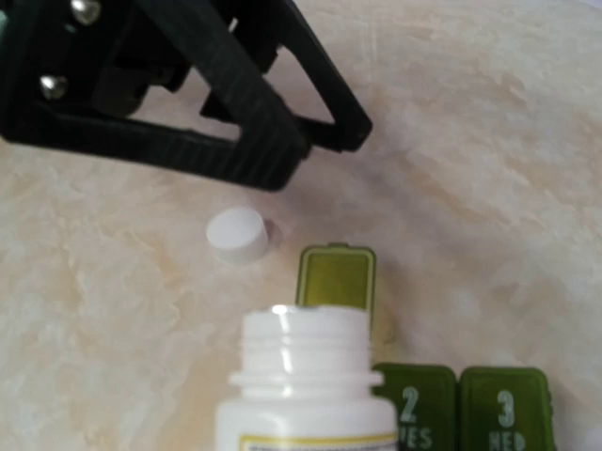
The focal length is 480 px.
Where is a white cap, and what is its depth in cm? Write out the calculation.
Location: (237, 235)
Opposite edges: (209, 244), (265, 229)
Size in pixels = √((265 - 209)² + (244 - 229)²) = 58 px
True size ≈ 2.7 cm
Distance from the camera = focal length × true size / size in pixels = 480 × 2.7 / 58 = 22.3 cm
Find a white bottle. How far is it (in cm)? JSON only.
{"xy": [306, 378], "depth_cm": 7.5}
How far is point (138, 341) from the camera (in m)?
0.204
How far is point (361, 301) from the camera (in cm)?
17.3
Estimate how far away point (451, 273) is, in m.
0.208
